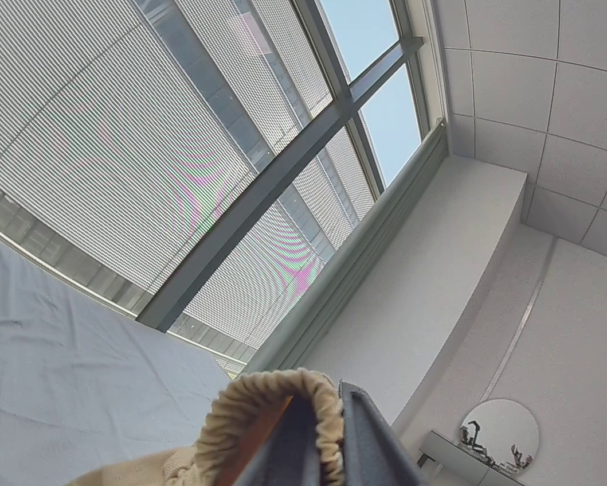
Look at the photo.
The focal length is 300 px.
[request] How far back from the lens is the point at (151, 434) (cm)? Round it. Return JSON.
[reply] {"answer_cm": 62}
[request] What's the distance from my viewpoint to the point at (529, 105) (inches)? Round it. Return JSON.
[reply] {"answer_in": 66}
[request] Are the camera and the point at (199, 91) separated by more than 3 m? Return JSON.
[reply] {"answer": false}
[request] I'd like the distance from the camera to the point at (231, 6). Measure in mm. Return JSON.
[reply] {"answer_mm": 1096}
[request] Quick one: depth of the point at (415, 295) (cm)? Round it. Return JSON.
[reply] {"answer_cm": 208}
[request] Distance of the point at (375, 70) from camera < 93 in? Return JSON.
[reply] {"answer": true}
